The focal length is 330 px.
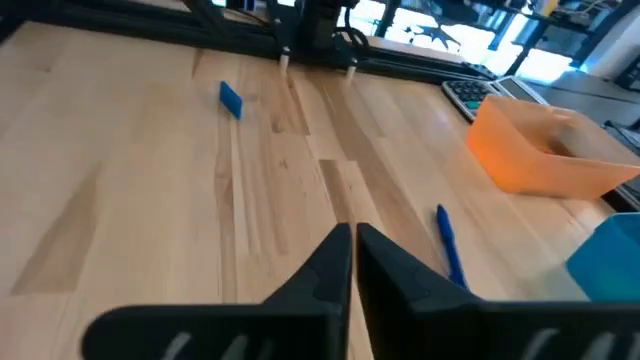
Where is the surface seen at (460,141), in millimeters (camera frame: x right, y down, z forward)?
(187, -56, 450)

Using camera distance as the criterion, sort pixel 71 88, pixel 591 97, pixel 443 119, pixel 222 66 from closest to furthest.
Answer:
pixel 71 88 < pixel 222 66 < pixel 443 119 < pixel 591 97

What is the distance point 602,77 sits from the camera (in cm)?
458.3

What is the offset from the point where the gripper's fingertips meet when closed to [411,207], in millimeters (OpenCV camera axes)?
(75, 7, 216)

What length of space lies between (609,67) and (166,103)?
19.779ft

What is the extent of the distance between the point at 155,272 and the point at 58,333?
0.055 meters

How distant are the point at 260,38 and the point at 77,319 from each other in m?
0.405

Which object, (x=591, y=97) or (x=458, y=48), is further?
(x=591, y=97)

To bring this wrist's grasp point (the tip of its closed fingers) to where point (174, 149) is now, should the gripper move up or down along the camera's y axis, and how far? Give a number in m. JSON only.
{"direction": "up", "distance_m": 0.048}

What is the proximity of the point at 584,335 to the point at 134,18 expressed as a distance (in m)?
0.524

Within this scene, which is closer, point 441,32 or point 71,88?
point 71,88

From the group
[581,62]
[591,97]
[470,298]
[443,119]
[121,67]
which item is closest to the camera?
[470,298]

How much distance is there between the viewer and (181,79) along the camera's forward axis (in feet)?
1.235

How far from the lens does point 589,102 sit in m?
3.757

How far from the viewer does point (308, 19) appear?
0.462 m

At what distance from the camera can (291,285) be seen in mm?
65

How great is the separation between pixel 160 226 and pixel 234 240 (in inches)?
2.11

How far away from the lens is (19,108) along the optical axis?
278mm

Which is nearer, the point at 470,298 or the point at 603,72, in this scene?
the point at 470,298

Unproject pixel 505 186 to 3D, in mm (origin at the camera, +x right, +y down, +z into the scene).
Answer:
(218, 6, 391)

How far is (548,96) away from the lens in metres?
3.506

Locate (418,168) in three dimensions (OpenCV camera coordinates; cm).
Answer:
(10.8, -1.5, 37.8)

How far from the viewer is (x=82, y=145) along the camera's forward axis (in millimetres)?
267

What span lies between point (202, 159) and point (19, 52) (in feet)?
0.769

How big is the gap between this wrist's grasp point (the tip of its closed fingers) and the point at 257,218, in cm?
16.9

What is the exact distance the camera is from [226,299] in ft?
0.690

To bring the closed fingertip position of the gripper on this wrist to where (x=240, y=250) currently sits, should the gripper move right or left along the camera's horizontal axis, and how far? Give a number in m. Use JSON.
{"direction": "left", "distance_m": 0.073}
